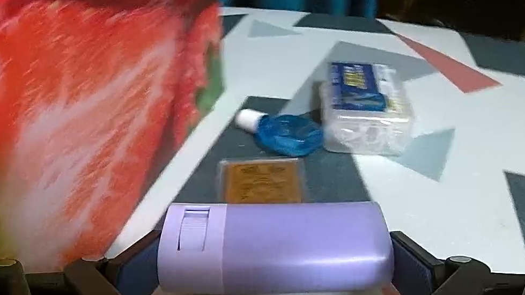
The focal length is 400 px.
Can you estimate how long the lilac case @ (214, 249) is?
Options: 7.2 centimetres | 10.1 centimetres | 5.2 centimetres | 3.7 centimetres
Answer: 7.2 centimetres
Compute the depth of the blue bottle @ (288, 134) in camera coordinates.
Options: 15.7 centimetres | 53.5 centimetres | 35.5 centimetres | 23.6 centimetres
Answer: 23.6 centimetres
